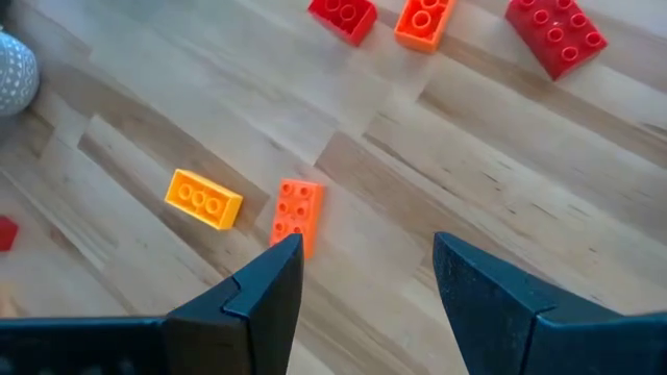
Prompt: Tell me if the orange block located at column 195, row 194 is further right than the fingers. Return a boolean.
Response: false

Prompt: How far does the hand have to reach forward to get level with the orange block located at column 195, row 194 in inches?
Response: 7.2

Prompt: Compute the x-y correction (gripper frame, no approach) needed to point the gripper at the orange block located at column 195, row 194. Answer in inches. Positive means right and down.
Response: -5.4, 2.1

